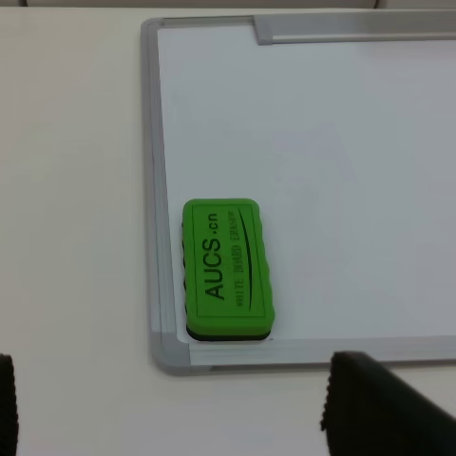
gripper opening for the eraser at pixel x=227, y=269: 53 mm
